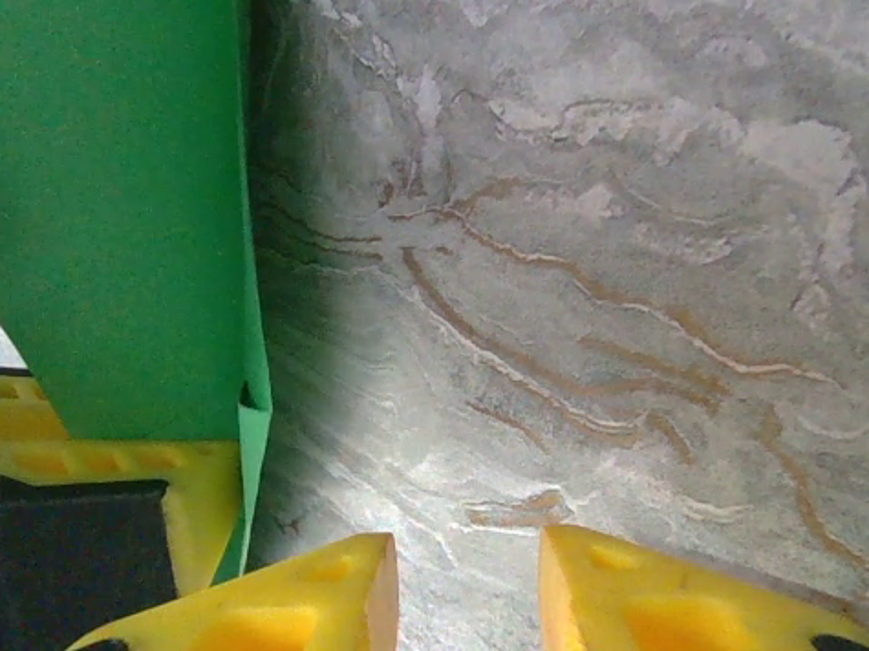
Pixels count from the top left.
How far above or below the gripper's pointing line is the paper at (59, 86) in the wrist camera image?
Options: down: 0.05 meters | up: 0.05 meters
up: 0.05 meters

Need the left-right offset of the paper wrt the fingertips.
Options: right: 0.07 meters | left: 0.07 meters
left: 0.07 meters

How far past the fingertips, in the pointing direction, is the paper?
Options: 0.06 meters | 0.10 meters
0.06 meters

